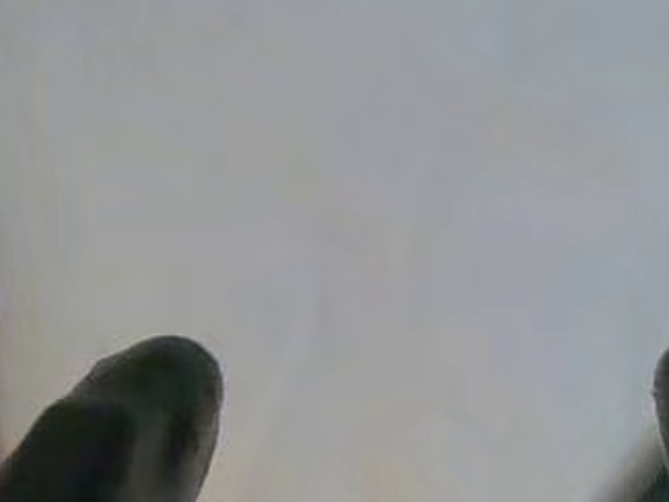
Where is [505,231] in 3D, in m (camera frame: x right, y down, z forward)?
(0.068, -0.007, 0.331)

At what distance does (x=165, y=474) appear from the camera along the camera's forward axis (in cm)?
8.2

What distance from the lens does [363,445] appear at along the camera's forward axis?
301 millimetres

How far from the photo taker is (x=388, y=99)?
42.2 cm

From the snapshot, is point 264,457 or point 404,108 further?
point 404,108

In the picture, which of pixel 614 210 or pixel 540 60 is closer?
pixel 614 210

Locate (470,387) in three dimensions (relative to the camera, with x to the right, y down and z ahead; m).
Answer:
(0.048, 0.049, 0.294)

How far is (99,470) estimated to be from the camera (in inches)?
2.73

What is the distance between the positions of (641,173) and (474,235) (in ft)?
0.222

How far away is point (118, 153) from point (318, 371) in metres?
0.239

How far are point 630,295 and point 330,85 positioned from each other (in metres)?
0.224

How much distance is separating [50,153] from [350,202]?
0.253 m

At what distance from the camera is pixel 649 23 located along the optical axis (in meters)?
0.371

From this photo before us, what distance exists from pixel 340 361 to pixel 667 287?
0.411 ft

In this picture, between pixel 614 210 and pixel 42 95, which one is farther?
pixel 42 95

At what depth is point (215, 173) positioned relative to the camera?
451mm

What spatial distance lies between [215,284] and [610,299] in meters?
0.186

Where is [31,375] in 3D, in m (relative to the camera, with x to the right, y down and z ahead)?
(-0.150, 0.062, 0.419)

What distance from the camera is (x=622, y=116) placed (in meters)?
0.341

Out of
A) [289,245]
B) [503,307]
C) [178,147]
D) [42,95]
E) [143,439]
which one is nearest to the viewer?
[143,439]

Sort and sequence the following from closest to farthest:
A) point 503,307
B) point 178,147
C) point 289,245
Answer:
1. point 503,307
2. point 289,245
3. point 178,147

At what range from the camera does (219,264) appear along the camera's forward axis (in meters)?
0.403

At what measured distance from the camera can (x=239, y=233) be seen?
0.410m
